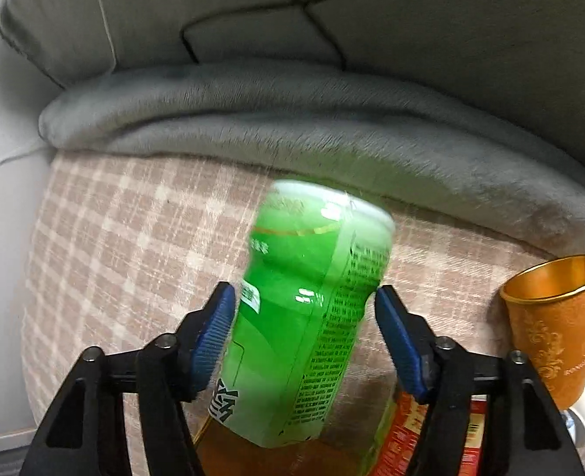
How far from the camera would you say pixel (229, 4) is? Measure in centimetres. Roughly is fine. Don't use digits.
nine centimetres
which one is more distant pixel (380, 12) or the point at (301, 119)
the point at (301, 119)
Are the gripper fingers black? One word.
Yes
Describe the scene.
A shiny green container with printed text lies on a beige checked surface, between two black gripper fingers. A thick grey rolled edge runs across the top. An orange-brown cup-like object is at the right, and part of a red and green item shows at the bottom.
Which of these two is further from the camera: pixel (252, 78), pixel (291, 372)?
pixel (252, 78)
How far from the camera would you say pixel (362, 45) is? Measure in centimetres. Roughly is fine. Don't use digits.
ten centimetres
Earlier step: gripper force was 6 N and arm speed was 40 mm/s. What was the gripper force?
6 N
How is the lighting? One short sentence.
The scene is well lit, with bright reflections on the shiny surfaces.
